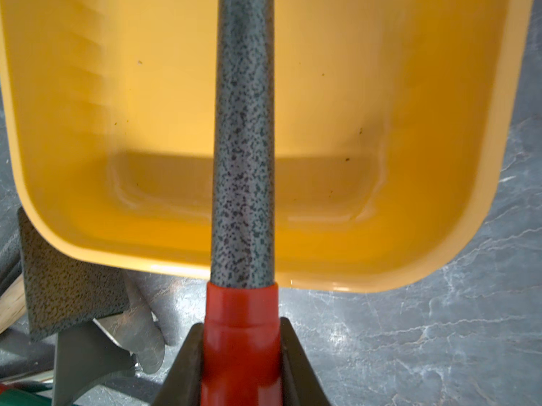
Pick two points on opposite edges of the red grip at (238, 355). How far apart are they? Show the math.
True size ≈ 2.2 cm
Edges: (203, 355), (280, 355)
Size in the image = 280 - 203 = 77 px
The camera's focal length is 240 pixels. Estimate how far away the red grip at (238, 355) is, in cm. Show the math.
Distance from the camera = focal length × true size / size in the image = 240 × 2.2 / 77 = 6.9 cm
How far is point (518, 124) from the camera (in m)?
0.149
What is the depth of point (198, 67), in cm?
18.4
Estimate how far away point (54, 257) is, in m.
0.172
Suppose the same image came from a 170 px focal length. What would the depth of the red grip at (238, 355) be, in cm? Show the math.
Distance from the camera = focal length × true size / size in the image = 170 × 2.2 / 77 = 4.9 cm
